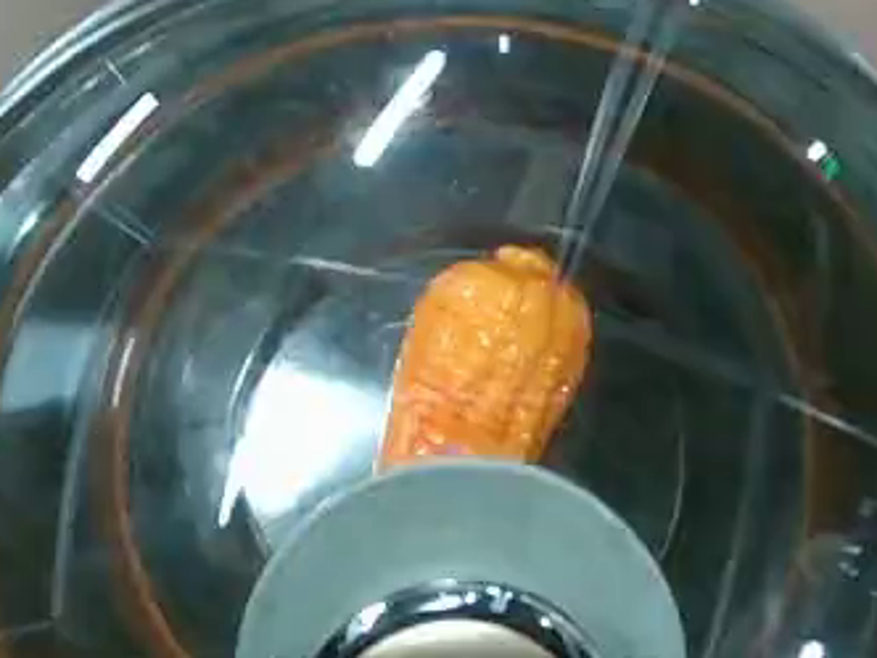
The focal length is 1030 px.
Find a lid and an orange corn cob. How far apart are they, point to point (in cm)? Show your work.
Lid: pixel (117, 358), depth ~ 21.8 cm
Orange corn cob: pixel (495, 355), depth ~ 23.3 cm
Offset in the image plane ~ 8.0 cm
Depth offset = 23.3 - 21.8 = 1.5 cm
Total distance = sqrt(offset in the image plane**2 + depth offset**2) = sqrt(8.0**2 + 1.5**2) = 8.1 cm
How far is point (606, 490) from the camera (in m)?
0.279
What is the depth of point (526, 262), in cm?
23.8
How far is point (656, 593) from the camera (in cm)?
15.5
